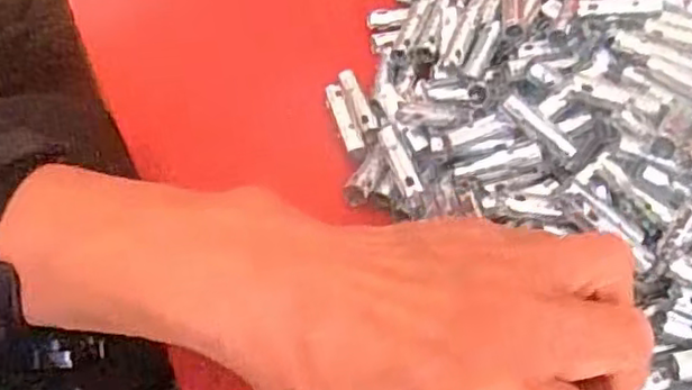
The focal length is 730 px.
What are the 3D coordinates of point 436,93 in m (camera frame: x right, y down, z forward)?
(0.045, -0.050, 0.352)

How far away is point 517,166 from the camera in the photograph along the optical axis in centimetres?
31.9

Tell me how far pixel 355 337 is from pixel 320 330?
0.034ft

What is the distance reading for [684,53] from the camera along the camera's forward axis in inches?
12.72

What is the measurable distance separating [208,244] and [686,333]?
0.179 metres

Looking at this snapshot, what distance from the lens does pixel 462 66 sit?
341 mm

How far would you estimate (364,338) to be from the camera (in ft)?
0.699

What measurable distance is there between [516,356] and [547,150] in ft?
0.468

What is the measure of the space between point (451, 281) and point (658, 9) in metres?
0.199

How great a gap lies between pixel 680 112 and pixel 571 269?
0.376 ft

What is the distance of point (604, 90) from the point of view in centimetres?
30.7

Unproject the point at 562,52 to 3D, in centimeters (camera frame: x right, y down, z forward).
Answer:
(10.7, -7.0, 34.6)

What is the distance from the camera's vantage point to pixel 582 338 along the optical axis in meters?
0.220

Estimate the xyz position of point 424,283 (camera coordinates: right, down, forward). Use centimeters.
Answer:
(2.5, 2.7, 22.2)

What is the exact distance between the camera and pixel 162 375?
47.4 cm

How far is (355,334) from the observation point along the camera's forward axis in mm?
214

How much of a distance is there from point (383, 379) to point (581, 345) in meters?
0.062

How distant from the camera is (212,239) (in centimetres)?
23.2
